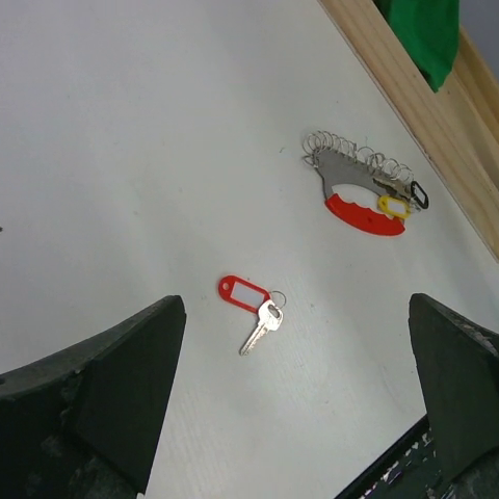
1. If the yellow tag at pixel (x=392, y=207) and the red-tagged key at pixel (x=237, y=291) were packed into a tray keeping their left-to-right order from the photo, which end would the red-tagged key at pixel (x=237, y=291) go in, left or right?
left
2. Sharing only one half of the picture, right or left, which half would mostly leave out the yellow tag at pixel (x=392, y=207)?
left
3. In a Cartesian frame with y pointing up over the image, would subtracting the y of the red-tagged key at pixel (x=237, y=291) from the y of the yellow tag at pixel (x=392, y=207) give a positive or negative number?
positive
4. If the photo is cropped starting at the lower edge, would the red-tagged key at pixel (x=237, y=291) be removed before the yellow tag at pixel (x=392, y=207)?
yes
